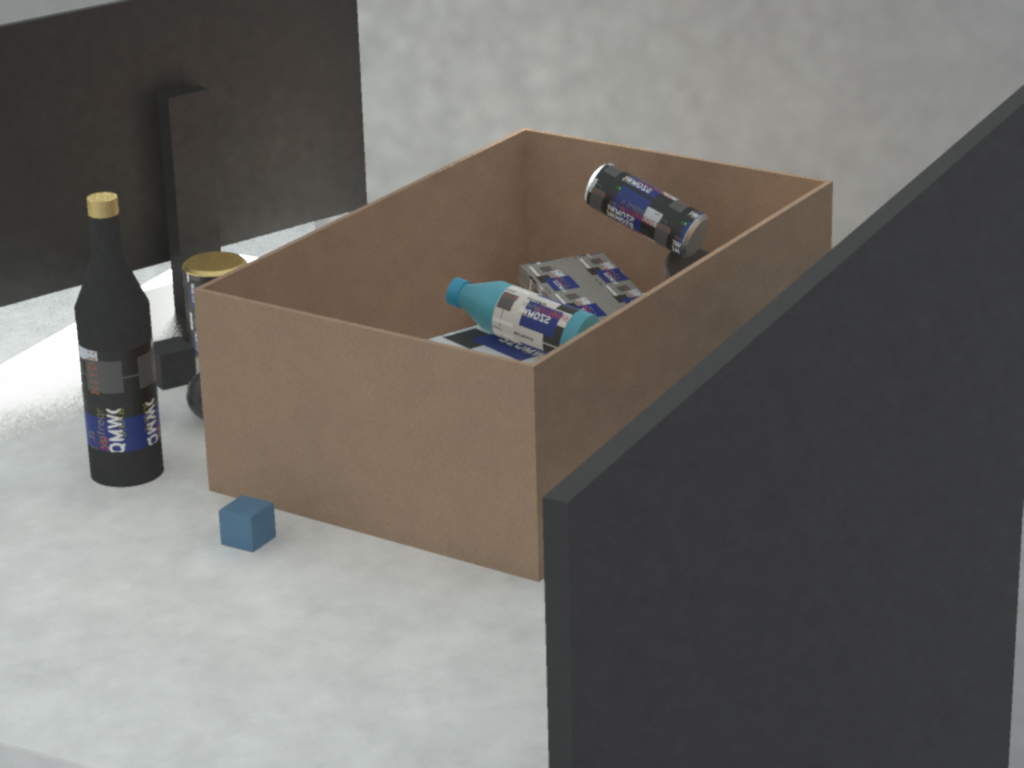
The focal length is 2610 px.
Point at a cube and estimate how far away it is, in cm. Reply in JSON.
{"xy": [174, 362], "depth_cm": 290.5}
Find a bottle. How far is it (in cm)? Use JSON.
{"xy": [519, 313], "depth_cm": 266.4}
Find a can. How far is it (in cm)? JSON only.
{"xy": [647, 210], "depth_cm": 283.3}
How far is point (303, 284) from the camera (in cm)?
272.3
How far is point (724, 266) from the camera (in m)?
2.655
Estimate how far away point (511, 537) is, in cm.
246.0
